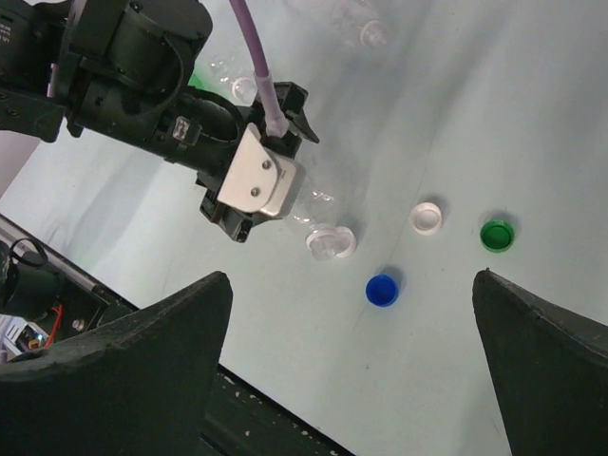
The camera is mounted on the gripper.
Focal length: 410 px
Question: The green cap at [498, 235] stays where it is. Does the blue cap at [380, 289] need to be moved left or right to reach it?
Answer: Right.

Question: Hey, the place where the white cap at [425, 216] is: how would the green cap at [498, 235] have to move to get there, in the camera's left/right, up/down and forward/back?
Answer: Left 6.3 cm, up 1.9 cm, forward 3.1 cm.

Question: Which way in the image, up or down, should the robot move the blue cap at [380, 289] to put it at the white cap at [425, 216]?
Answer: Up.

